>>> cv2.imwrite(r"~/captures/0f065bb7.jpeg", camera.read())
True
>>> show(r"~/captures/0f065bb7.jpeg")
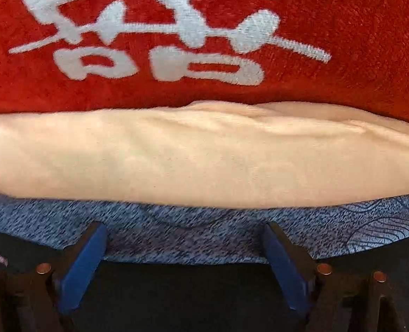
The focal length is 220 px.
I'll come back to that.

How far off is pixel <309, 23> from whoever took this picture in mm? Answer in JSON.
{"value_mm": 77}
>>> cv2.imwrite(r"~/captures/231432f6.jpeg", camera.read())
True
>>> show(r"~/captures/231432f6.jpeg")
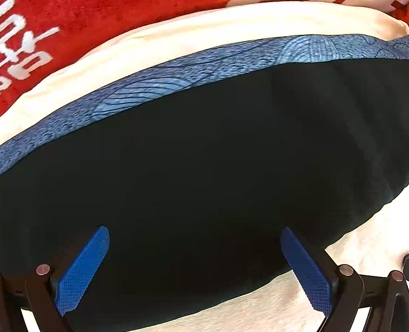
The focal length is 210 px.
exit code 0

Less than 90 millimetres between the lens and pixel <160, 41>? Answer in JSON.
{"value": false}
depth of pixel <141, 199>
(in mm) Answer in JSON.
{"value_mm": 135}
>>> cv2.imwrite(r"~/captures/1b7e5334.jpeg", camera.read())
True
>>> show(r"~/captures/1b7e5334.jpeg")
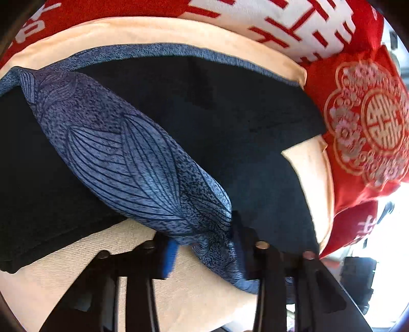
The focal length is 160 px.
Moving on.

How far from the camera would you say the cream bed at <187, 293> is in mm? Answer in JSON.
{"value_mm": 113}
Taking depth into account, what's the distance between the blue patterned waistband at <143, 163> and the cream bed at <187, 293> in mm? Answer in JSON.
{"value_mm": 121}
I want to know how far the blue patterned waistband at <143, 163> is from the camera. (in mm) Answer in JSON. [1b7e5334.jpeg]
{"value_mm": 83}
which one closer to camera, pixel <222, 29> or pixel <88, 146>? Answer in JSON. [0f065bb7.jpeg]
{"value": "pixel <222, 29>"}
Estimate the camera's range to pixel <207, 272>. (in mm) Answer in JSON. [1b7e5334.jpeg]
{"value_mm": 124}
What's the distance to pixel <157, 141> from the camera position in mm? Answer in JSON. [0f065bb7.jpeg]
{"value_mm": 110}
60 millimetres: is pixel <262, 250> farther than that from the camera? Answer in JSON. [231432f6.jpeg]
{"value": true}
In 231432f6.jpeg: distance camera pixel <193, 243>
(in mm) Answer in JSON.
{"value_mm": 124}
